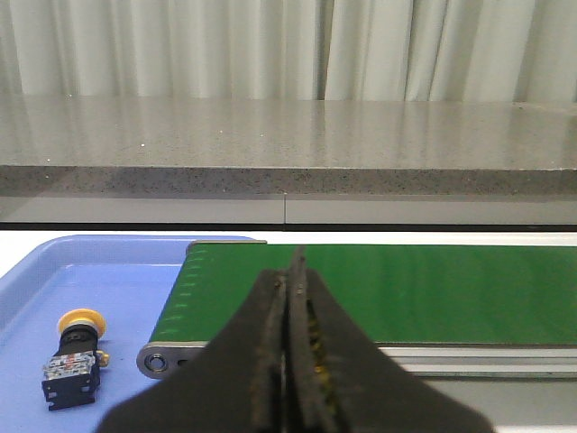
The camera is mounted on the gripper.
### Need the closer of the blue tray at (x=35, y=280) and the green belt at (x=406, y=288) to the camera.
the green belt

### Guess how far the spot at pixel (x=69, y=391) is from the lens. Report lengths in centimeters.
about 32.9 cm

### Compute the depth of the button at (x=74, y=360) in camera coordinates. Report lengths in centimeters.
about 34.0 cm

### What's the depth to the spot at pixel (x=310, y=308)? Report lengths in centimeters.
about 9.6 cm

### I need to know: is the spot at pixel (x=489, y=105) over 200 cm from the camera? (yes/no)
no

